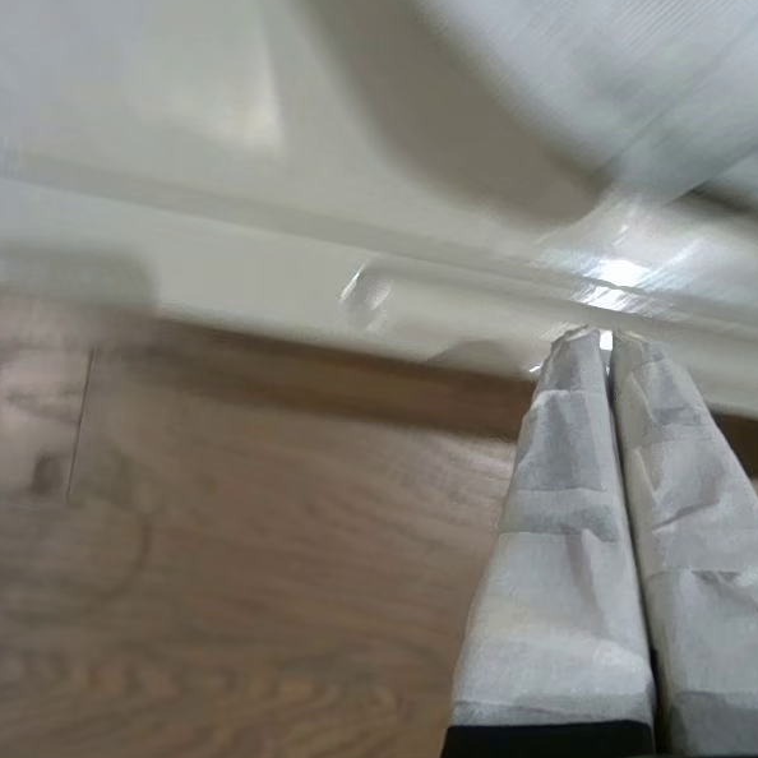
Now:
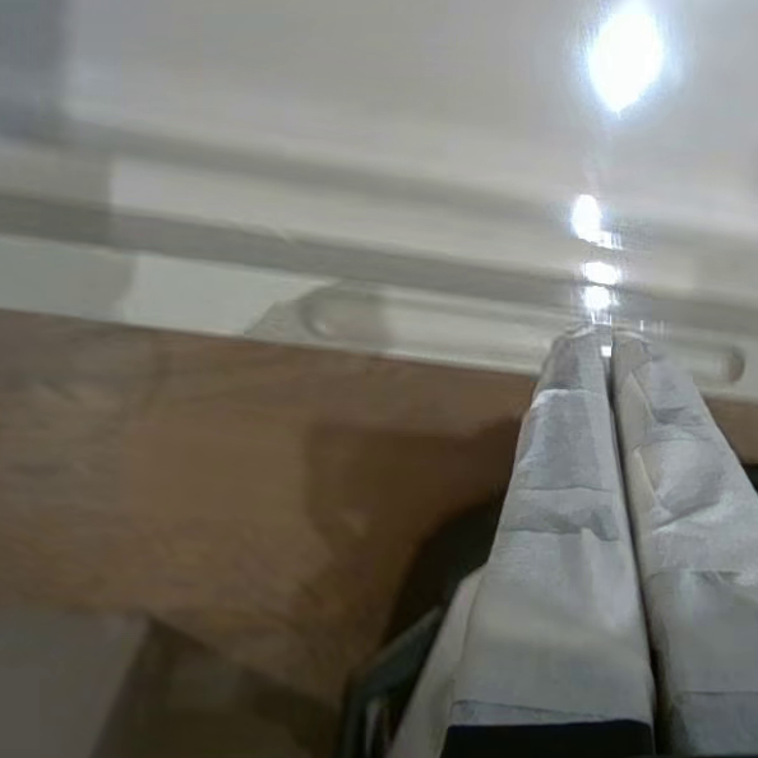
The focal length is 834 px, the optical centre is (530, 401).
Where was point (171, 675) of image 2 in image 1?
out of view
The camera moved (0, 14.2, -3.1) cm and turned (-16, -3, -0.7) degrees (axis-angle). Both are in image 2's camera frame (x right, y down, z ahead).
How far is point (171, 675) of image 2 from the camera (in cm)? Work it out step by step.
Match in image 1: out of view, so can't triangulate
Depth by eye ≈ 87.5 cm
